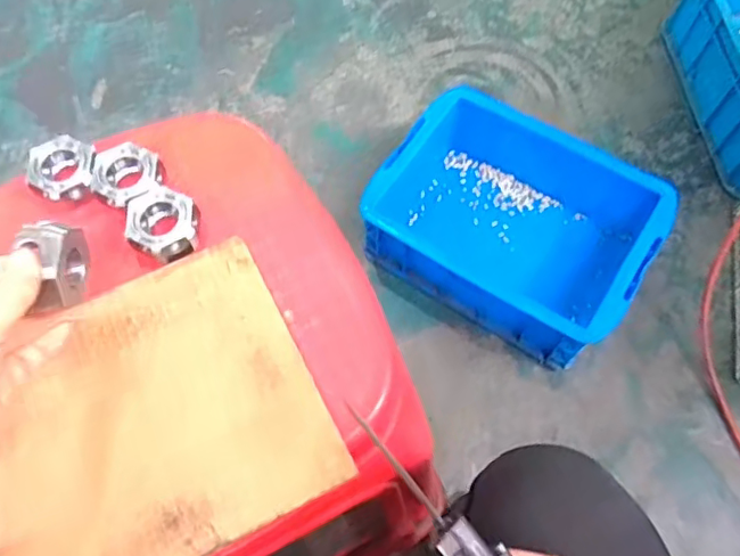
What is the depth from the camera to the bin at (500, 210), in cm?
93.6
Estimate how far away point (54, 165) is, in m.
0.430
